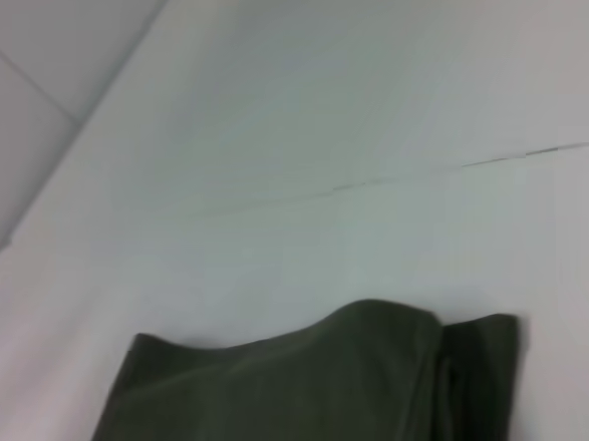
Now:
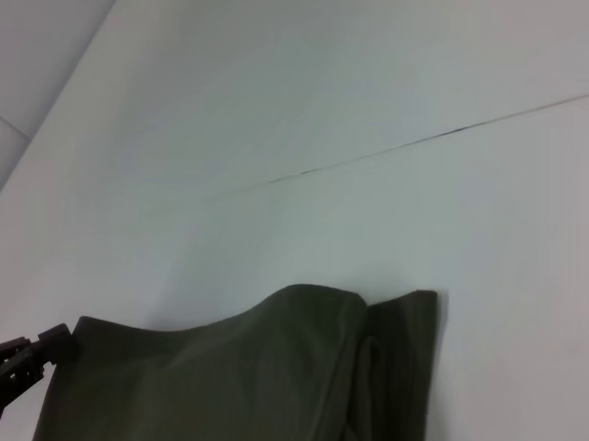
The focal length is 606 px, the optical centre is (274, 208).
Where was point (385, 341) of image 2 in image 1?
[463, 363]
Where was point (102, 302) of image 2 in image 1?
[160, 302]
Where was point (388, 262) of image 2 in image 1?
[464, 282]
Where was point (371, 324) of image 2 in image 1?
[447, 344]
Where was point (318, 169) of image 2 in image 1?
[386, 183]
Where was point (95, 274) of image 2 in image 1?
[153, 274]
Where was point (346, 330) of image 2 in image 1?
[420, 348]
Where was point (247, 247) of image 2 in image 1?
[311, 256]
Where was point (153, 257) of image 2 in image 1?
[212, 260]
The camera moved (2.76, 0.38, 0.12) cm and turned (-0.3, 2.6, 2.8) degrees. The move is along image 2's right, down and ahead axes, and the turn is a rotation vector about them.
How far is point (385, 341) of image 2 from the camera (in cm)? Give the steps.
Same point in image 1: (463, 363)
Lens distortion: small
Corrected for the turn = (463, 363) rotated by (0.3, -2.6, -2.8) degrees = (440, 349)
Disparity in x = 440 - 385 = 55 px
Pixels from centre = 440 - 274 = 166 px
Depth = (focal length * move right - pixels from centre * move ahead) / disparity = (606 * 2.76 - 166 * 0.12) / 55 = (1672.56 - 19.92) / 55 = 1652.64 / 55 = 30.0 cm
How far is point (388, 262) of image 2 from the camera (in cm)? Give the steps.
Same point in image 1: (464, 282)
Lens distortion: small
Corrected for the turn = (464, 282) rotated by (0.3, -2.6, -2.8) degrees = (437, 269)
Disparity in x = 437 - 388 = 49 px
Pixels from centre = 437 - 274 = 163 px
Depth = (focal length * move right - pixels from centre * move ahead) / disparity = (606 * 2.76 - 163 * 0.12) / 49 = (1672.56 - 19.56) / 49 = 1653 / 49 = 33.7 cm
